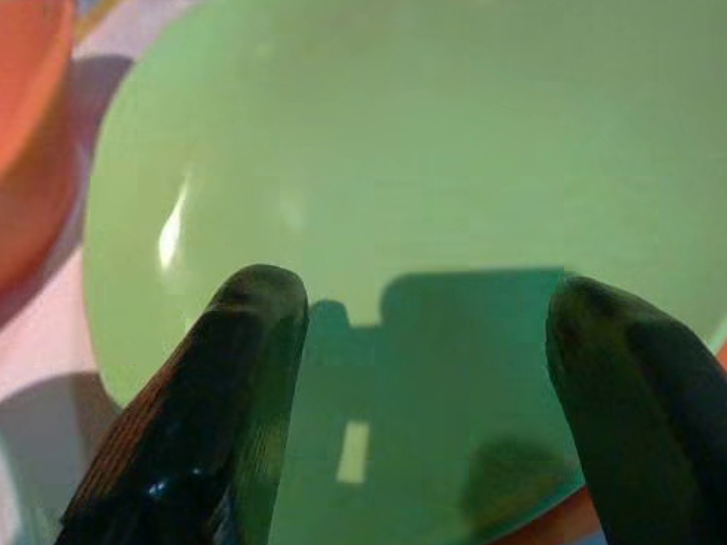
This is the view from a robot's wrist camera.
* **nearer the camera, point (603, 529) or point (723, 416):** Point (723, 416)
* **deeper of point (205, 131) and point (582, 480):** Point (205, 131)
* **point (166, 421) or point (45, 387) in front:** Point (166, 421)
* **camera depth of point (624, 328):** 7.6 centimetres
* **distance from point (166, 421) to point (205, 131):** 17.1 centimetres
